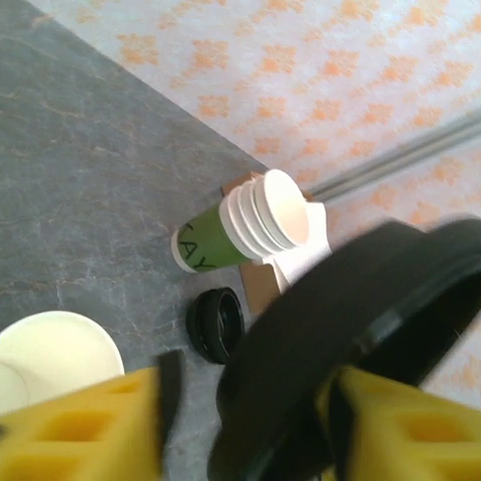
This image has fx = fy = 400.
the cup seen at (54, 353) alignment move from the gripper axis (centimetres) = left 12, down 10
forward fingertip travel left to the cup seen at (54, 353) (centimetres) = 12
